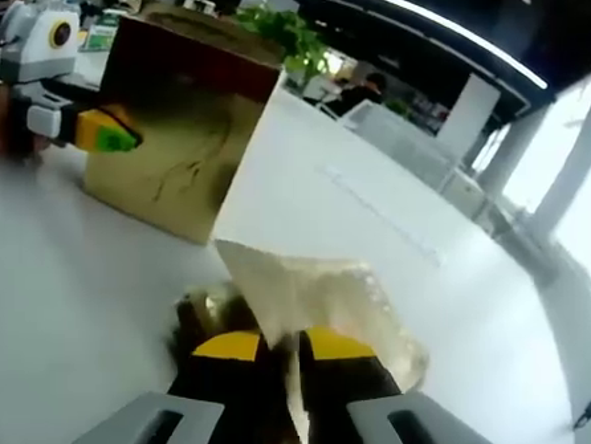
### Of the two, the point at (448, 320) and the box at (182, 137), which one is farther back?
The point at (448, 320) is further away.

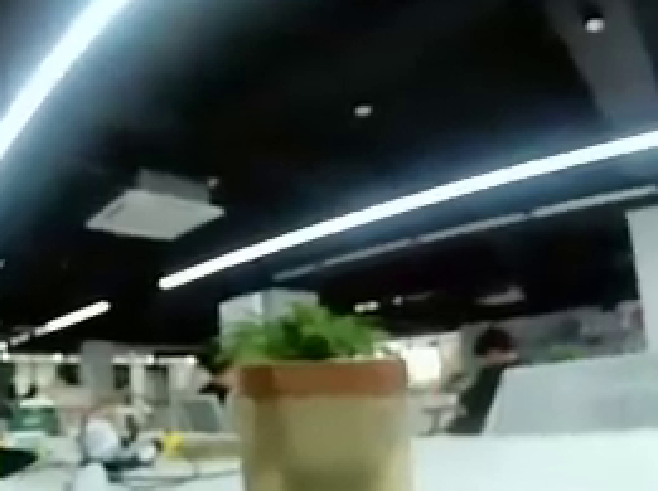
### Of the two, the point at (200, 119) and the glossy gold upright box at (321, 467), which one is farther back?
The point at (200, 119) is further away.

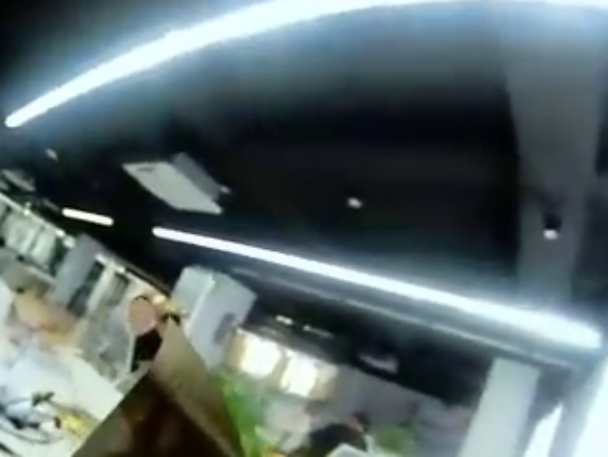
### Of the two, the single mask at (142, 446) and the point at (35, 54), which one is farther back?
The point at (35, 54) is further away.

